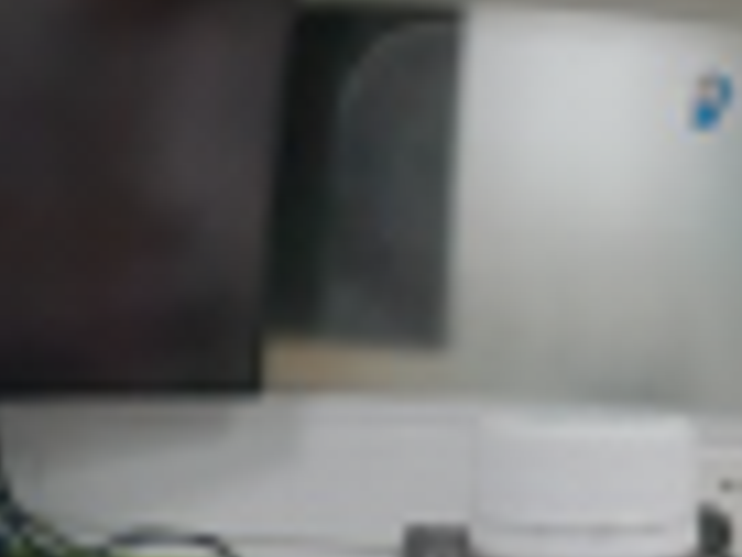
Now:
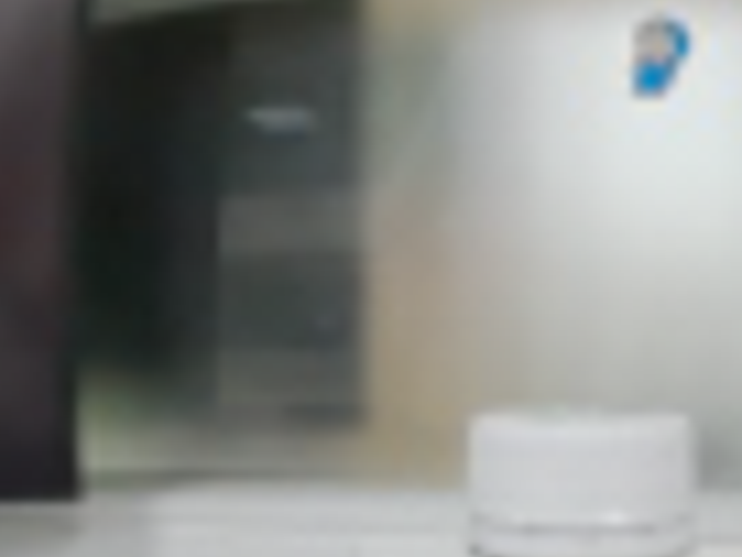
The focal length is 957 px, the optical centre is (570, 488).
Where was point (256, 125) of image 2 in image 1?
[397, 106]
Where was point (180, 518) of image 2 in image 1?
[326, 416]
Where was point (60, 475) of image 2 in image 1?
[247, 374]
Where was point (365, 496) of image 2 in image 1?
[479, 403]
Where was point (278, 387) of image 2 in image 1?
[405, 318]
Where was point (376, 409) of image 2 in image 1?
[484, 339]
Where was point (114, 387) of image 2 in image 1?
[259, 310]
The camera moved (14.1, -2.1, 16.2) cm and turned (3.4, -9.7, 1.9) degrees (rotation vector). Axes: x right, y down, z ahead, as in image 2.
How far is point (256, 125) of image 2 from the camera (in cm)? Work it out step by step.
Same point in image 1: (397, 106)
Lens distortion: too large to triangulate
Depth by eye ≈ 43.7 cm
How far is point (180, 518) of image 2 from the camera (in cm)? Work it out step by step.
Same point in image 1: (326, 416)
Lens distortion: too large to triangulate
Depth by eye ≈ 44.9 cm
